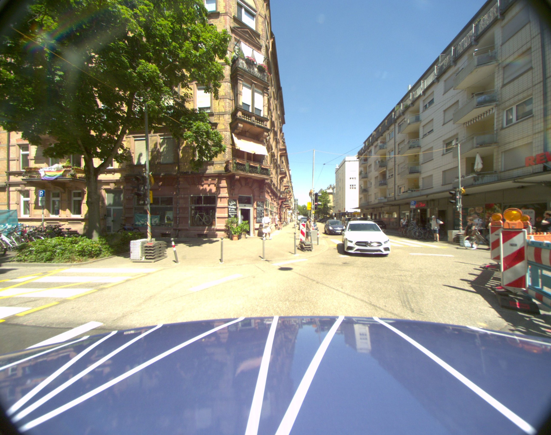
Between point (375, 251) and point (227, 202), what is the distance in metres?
9.37

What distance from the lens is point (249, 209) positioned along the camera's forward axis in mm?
14503

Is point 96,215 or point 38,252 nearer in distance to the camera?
point 38,252

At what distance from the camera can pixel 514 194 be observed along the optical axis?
39.4 ft

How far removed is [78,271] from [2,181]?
54.6 feet

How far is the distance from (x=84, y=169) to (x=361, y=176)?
4027cm

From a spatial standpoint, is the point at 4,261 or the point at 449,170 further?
the point at 449,170

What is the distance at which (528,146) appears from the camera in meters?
11.1

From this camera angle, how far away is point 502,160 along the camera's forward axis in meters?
12.5

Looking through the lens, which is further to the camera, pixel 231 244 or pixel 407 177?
pixel 407 177

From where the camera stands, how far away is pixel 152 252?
288 inches

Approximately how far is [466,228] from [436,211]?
9.73 meters

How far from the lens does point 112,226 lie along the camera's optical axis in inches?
543

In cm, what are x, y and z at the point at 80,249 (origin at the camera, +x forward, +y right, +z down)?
(734, -743, 113)

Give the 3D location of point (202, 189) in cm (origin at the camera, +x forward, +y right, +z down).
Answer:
(1308, -502, -204)

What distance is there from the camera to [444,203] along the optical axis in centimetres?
1771

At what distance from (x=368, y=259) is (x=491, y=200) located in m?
12.7

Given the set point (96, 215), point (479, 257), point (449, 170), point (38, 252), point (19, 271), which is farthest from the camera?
point (449, 170)

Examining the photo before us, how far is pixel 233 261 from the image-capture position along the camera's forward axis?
7.79 metres

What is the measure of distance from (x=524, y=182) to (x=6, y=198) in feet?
112

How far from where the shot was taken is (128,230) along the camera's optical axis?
1320 cm

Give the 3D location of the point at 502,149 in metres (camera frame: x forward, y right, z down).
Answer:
(12.36, 14.45, -4.51)

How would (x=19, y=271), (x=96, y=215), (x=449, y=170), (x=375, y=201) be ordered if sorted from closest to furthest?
(x=19, y=271) < (x=96, y=215) < (x=449, y=170) < (x=375, y=201)
